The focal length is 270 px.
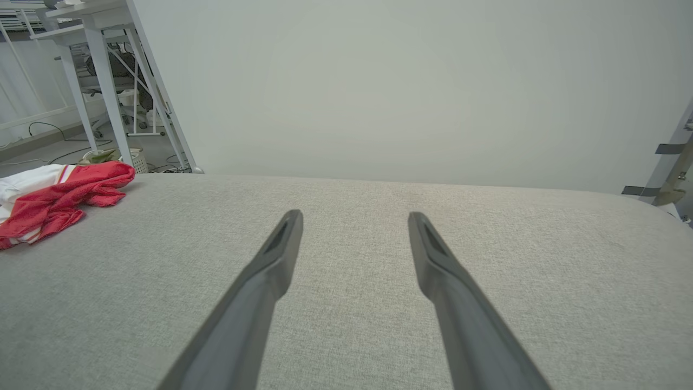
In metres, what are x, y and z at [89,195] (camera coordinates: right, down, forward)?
(-0.435, 0.002, 0.433)

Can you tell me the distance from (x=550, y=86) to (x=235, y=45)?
671 mm

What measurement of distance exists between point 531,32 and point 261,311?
591 mm

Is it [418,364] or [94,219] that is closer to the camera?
[418,364]

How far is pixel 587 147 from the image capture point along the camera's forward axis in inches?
19.84

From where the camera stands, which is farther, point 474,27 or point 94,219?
point 474,27

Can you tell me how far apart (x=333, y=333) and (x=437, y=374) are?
84 mm

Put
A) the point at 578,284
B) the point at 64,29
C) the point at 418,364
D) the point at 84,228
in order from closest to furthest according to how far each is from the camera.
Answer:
the point at 418,364, the point at 578,284, the point at 84,228, the point at 64,29

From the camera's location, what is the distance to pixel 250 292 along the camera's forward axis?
0.235 feet

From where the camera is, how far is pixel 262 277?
0.251 ft

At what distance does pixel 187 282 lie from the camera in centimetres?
27.6

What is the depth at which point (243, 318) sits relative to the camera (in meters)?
0.065

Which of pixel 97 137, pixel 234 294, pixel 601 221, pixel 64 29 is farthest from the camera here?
pixel 97 137

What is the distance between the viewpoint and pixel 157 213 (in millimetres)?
400

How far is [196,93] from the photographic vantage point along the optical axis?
0.729 meters

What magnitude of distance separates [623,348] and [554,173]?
447mm

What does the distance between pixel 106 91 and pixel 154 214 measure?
1.008 metres

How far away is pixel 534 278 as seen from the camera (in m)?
0.255

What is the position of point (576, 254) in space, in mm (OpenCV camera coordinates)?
(248, 66, 279)

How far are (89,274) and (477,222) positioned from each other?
0.472m

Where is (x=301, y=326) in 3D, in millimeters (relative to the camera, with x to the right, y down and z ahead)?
(-39, 114, 226)

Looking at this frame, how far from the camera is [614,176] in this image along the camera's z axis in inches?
20.34

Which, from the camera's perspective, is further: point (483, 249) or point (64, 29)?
point (64, 29)
